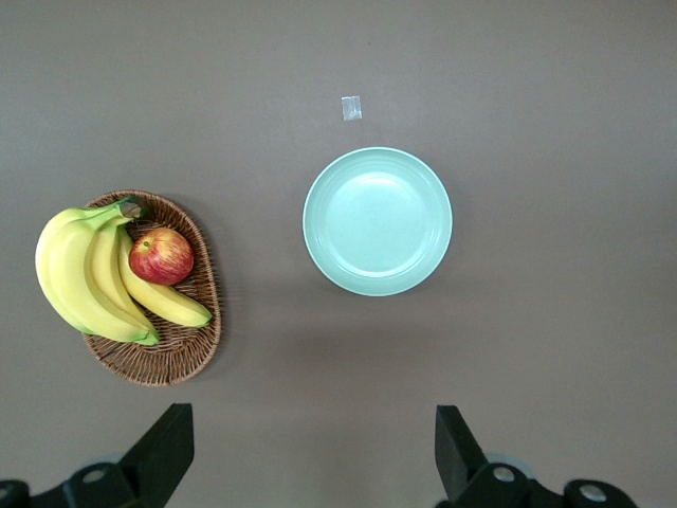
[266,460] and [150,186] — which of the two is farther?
[266,460]

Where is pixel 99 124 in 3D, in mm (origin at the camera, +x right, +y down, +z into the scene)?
(-334, -185, 561)

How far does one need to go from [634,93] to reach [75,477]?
670 mm

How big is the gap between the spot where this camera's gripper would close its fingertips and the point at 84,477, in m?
0.083

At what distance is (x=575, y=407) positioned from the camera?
599mm

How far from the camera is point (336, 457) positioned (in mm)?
629

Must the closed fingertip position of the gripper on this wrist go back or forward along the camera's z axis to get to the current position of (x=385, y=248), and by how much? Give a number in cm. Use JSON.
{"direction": "forward", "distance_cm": 40.1}

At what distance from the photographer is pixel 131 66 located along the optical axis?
54.6cm

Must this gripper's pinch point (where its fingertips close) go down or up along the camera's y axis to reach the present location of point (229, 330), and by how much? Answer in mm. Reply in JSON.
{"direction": "down", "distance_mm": 44}

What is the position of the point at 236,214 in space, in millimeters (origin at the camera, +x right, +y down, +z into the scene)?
(-147, -62, 573)

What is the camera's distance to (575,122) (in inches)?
21.02

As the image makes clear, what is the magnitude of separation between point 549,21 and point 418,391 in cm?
52.6

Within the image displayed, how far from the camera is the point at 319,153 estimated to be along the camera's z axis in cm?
55.5

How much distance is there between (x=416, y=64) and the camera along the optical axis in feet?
1.740

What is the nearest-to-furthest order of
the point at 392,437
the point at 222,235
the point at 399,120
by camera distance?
the point at 399,120
the point at 222,235
the point at 392,437

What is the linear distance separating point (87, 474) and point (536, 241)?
57.3cm

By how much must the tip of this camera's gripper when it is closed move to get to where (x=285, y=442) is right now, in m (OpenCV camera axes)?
(-0.077, 0.222, 0.465)

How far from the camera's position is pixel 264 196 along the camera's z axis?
0.567 m

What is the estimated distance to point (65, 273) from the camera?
47.9 cm

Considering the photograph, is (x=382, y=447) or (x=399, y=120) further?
(x=382, y=447)

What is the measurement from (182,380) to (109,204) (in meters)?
0.265

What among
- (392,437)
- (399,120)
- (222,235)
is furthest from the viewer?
(392,437)

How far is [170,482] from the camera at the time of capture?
0.430ft

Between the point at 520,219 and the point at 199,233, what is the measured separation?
0.436 meters

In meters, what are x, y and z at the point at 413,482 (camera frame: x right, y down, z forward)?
(0.110, 0.346, 0.630)

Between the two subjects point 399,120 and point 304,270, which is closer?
point 399,120
